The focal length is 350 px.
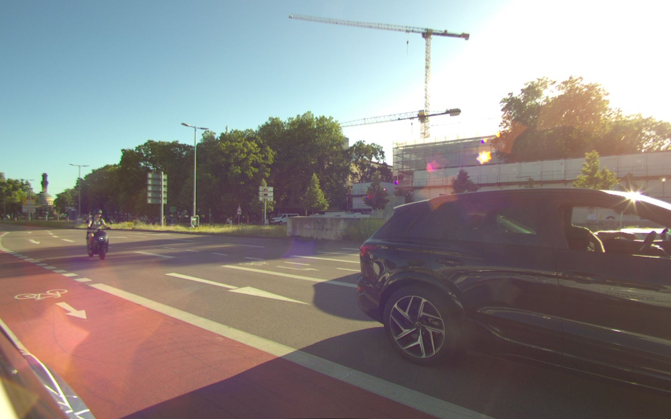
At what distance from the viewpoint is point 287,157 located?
256ft

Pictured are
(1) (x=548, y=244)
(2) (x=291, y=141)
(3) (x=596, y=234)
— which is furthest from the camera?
(2) (x=291, y=141)

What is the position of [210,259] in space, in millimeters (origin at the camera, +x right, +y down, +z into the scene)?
(-3995, 1652, 11621)

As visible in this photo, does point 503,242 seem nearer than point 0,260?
Yes

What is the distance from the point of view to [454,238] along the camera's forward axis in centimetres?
319

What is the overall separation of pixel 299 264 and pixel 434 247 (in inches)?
277

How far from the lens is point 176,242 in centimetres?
1892

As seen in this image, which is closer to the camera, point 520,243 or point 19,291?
point 520,243

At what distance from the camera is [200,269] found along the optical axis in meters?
9.46

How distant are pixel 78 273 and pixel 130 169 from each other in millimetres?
81051

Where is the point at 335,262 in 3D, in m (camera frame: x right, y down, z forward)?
(0.16, 1.57, 10.30)

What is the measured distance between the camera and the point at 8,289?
720 centimetres

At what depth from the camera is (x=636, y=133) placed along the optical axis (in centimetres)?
5349

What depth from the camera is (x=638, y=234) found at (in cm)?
372

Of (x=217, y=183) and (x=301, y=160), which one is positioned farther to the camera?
(x=301, y=160)

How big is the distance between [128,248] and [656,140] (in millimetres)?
67365

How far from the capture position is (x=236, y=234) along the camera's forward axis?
22.1 meters

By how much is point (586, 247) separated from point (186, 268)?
940cm

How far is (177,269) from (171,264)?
119cm

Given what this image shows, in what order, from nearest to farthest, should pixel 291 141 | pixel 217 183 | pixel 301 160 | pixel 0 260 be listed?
pixel 0 260, pixel 217 183, pixel 301 160, pixel 291 141

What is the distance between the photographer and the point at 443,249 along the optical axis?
3170 mm

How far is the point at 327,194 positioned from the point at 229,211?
80.4ft

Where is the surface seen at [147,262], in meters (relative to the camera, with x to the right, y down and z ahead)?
(-5.79, 1.67, 11.03)
